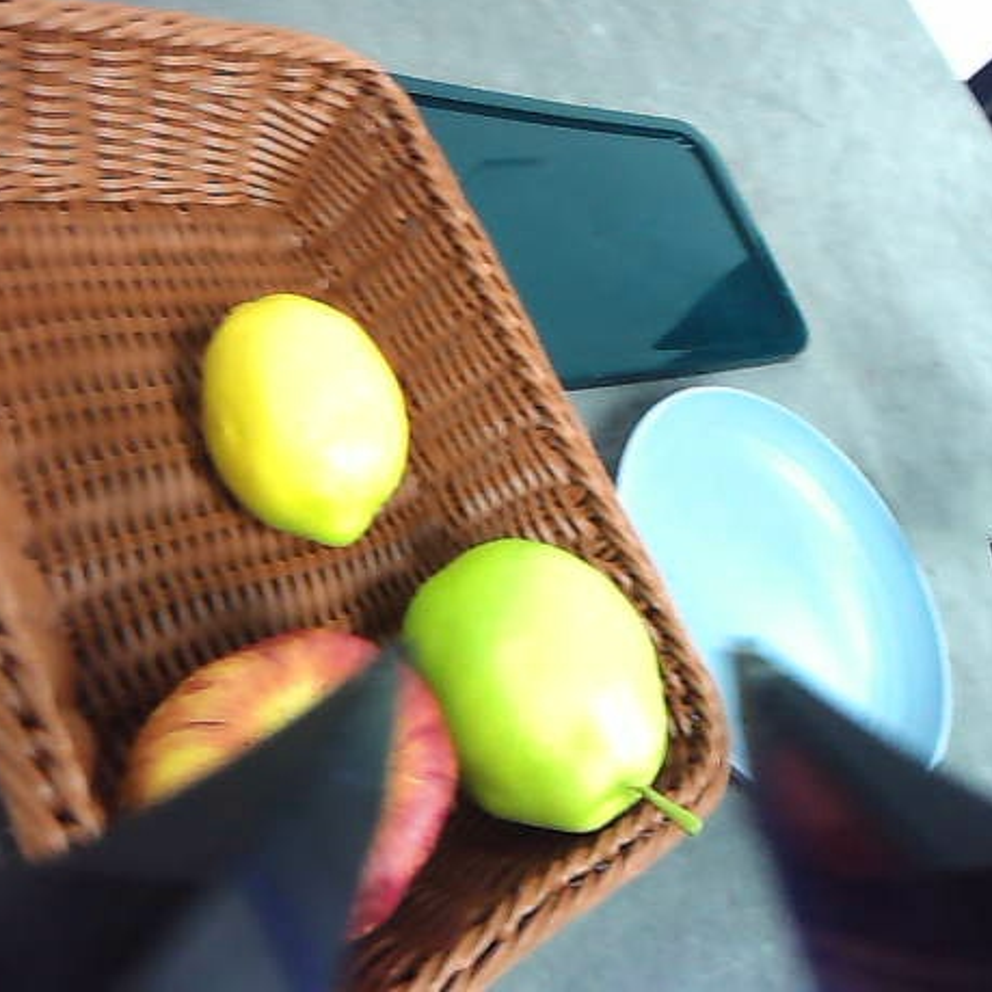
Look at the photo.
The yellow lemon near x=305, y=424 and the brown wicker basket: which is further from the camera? brown wicker basket
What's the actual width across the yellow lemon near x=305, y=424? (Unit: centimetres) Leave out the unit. 5.8
